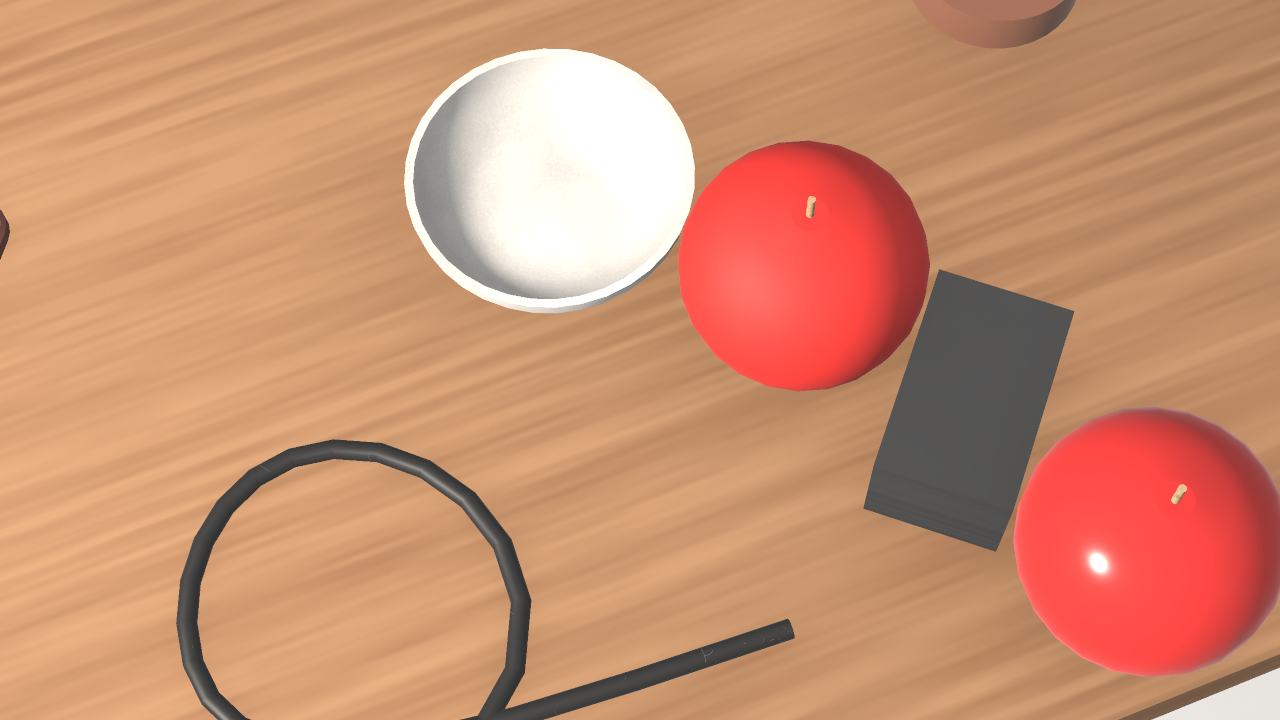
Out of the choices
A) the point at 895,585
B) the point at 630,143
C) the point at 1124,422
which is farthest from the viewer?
the point at 630,143

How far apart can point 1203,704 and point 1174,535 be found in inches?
39.40

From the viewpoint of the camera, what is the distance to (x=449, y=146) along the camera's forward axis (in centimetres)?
80.0

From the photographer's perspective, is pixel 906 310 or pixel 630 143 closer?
pixel 906 310

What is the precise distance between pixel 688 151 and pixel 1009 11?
12.9 centimetres

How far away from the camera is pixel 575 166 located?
0.81 m

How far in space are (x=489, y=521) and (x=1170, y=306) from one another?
0.797ft

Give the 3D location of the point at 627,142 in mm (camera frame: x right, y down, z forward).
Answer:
(-4, -76, 807)

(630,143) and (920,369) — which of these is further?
(630,143)

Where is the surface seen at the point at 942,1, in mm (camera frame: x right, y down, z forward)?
(106, -126, 818)

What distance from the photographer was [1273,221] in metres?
0.80

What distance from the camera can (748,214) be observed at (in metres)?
0.73

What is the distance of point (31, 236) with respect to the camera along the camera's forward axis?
31.72 inches

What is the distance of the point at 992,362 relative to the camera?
74.0 centimetres

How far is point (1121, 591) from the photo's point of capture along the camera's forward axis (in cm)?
68.3

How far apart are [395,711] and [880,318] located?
0.20m

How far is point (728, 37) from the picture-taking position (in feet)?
2.74
